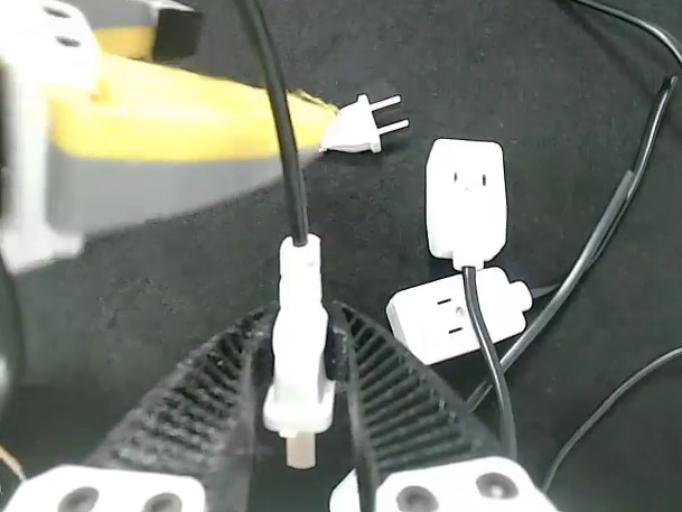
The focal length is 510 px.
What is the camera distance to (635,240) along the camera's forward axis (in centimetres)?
22.6

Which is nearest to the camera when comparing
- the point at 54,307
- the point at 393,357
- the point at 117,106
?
the point at 117,106

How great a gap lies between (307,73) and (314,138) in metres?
0.149

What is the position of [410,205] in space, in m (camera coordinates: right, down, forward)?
(0.032, -0.023, 0.234)

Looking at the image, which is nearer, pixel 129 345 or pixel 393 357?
pixel 393 357

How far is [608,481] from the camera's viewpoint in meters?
0.202

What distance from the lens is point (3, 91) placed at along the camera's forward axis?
0.257 ft

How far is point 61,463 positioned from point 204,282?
93 millimetres

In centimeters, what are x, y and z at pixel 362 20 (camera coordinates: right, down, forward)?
(1.1, -12.0, 25.9)

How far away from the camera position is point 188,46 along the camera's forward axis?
0.481 feet

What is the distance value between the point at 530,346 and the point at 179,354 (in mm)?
149

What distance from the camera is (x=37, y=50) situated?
0.264ft

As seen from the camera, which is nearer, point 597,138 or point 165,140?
point 165,140

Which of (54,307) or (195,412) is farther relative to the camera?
(54,307)

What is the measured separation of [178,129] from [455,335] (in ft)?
0.467

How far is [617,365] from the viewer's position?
0.213 meters

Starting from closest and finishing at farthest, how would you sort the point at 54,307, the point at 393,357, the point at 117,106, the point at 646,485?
the point at 117,106, the point at 393,357, the point at 646,485, the point at 54,307

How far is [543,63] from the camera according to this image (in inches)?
9.83

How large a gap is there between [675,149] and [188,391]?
0.793ft

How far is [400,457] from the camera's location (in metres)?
0.084

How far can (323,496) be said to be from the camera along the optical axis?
0.204 meters

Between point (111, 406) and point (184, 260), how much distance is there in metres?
0.068

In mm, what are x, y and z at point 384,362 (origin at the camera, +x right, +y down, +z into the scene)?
(9, 22, 108)
